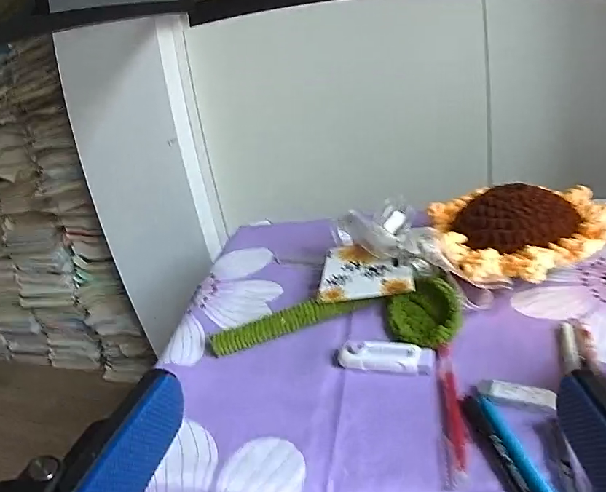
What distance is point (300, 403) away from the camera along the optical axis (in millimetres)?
345

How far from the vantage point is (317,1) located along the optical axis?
674 mm

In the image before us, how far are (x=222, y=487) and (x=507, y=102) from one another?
0.72m

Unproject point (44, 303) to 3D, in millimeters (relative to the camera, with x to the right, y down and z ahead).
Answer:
(-757, 162, 1132)

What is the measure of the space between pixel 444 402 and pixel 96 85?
0.75 metres

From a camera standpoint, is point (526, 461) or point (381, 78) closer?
point (526, 461)

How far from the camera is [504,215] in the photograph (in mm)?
404

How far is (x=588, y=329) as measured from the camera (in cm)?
34.1

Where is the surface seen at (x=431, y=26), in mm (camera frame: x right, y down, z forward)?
(200, -364, 651)

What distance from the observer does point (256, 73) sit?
73.3 cm

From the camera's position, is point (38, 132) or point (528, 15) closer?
point (528, 15)

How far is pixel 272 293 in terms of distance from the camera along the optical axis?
49.2 cm

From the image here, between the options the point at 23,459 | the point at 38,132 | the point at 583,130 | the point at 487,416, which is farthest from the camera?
the point at 23,459

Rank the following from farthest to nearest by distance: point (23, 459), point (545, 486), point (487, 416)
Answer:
point (23, 459) → point (487, 416) → point (545, 486)

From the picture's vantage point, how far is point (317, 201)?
83.7cm

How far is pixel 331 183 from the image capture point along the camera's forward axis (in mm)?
816

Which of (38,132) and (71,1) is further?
(38,132)

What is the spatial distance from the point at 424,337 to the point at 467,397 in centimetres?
7.2

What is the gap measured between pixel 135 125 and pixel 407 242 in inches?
21.88

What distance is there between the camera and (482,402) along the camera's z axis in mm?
300

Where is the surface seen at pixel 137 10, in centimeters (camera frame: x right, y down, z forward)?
(-24.9, -33.0, 54.5)

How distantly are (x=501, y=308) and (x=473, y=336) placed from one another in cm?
5.0

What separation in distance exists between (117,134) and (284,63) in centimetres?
32.7
